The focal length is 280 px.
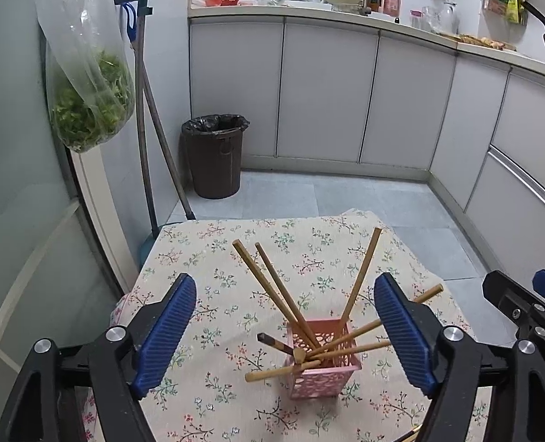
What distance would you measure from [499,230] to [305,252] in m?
0.784

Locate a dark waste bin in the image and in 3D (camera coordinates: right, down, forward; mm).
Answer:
(214, 157), at (-224, -242, 1044)

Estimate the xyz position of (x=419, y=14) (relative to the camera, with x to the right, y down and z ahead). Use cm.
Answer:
(86.6, -122.9, 115.8)

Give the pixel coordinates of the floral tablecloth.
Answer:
(241, 273)

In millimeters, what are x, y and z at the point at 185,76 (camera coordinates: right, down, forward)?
(-375, -602, 1034)

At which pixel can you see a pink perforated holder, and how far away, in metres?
(323, 357), 0.307 metres

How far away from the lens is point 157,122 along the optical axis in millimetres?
632

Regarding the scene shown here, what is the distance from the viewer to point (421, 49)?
36.68 inches

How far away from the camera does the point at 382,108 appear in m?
1.125

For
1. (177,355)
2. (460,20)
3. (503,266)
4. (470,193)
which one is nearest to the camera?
(177,355)

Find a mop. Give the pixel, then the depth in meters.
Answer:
[141,113], 0.576 meters

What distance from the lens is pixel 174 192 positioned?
3.597 feet

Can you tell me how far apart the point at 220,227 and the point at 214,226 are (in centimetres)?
1.4

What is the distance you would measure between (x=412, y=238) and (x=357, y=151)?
0.506m

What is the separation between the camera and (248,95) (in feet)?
3.691

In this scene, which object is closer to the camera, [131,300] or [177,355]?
[177,355]

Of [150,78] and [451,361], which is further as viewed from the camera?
[150,78]

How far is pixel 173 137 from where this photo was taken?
1.013 m

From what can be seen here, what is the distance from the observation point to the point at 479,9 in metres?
0.889

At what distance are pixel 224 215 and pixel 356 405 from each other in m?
0.883

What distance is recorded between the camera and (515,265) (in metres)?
0.671
